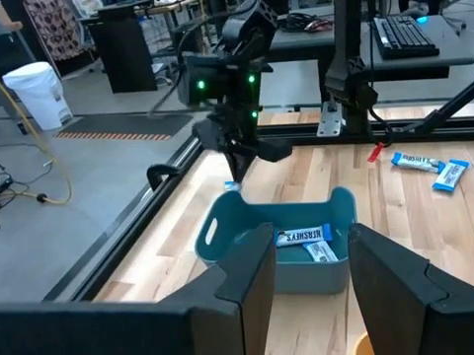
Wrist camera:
From the wrist camera view, how far is the teal basket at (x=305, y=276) from the fingertips? I need it in inches. Use a full sentence. Answer: The separation between the fingertips and the teal basket measures 11.1 in.
